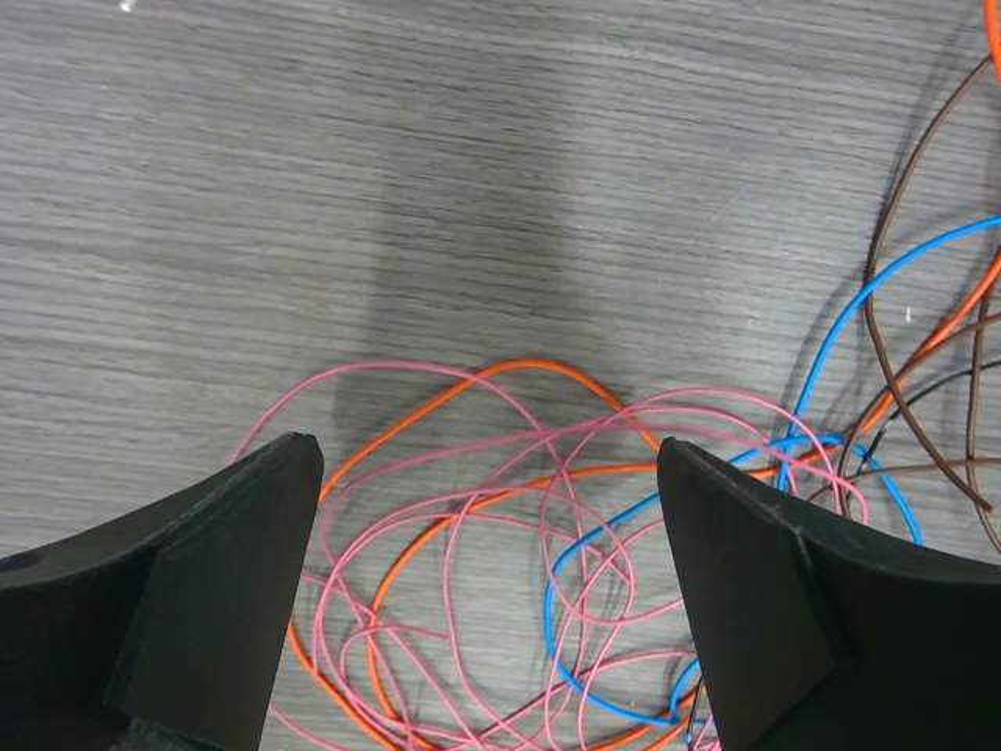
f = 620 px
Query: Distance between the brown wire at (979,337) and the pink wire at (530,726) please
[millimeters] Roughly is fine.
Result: 176 millimeters.
